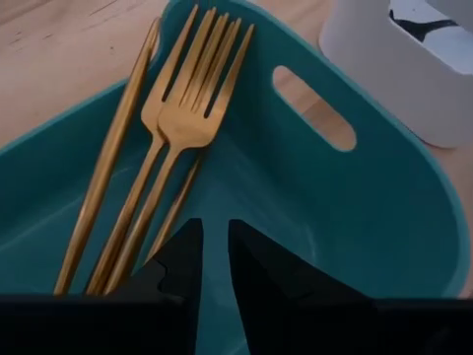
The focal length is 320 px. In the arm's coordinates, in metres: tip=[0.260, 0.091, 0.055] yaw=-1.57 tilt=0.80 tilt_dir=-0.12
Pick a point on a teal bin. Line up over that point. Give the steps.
Teal bin: at (358, 207)
Where the gripper would land: (197, 268)
Gap right in the image ≈ 0.063 m
Gap up in the image ≈ 0.018 m
Image right, in the arm's axes = (cos(yaw), sin(yaw)) = (cos(-1.57), sin(-1.57)) = (0.001, -1.000)
Image up, in the arm's axes = (-sin(yaw), cos(yaw)) = (1.000, 0.001)
Move = gap right * image right + gap up * image up = 0.063 * (0.001, -1.000) + 0.018 * (1.000, 0.001) = (0.018, -0.063) m
Target = tip + move = (0.260, 0.091) + (0.018, -0.063) = (0.278, 0.028) m
Length of the move = sqrt(0.018^2 + (-0.063)^2) = 0.066 m
Lined up already (within 0.02 m)? 0.066 >= 0.02, so no
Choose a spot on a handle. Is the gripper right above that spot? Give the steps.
Handle: at (105, 261)
Where the gripper would land: (197, 268)
Gap right in the image ≈ -0.041 m
Gap up in the image ≈ -0.004 m
Image right, in the arm's axes = (cos(yaw), sin(yaw)) = (cos(-1.57), sin(-1.57)) = (0.001, -1.000)
Image up, in the arm's axes = (-sin(yaw), cos(yaw)) = (1.000, 0.001)
Move = gap right * image right + gap up * image up = -0.041 * (0.001, -1.000) + (-0.004) * (1.000, 0.001) = (-0.004, 0.041) m
Target = tip + move = (0.260, 0.091) + (-0.004, 0.041) = (0.256, 0.132) m
Length of the move = sqrt((-0.004)^2 + 0.041^2) = 0.041 m
Lined up (within 0.02 m)? 0.041 >= 0.02, so no
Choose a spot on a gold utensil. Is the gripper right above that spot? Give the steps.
Gold utensil: at (103, 168)
Where the gripper would land: (197, 268)
Gap right in the image ≈ -0.045 m
Gap up in the image ≈ 0.035 m
Image right, in the arm's axes = (cos(yaw), sin(yaw)) = (cos(-1.57), sin(-1.57)) = (0.001, -1.000)
Image up, in the arm's axes = (-sin(yaw), cos(yaw)) = (1.000, 0.001)
Move = gap right * image right + gap up * image up = -0.045 * (0.001, -1.000) + 0.035 * (1.000, 0.001) = (0.035, 0.045) m
Target = tip + move = (0.260, 0.091) + (0.035, 0.045) = (0.295, 0.136) m
Length of the move = sqrt(0.035^2 + 0.045^2) = 0.057 m
Lined up (within 0.02 m)? 0.057 >= 0.02, so no
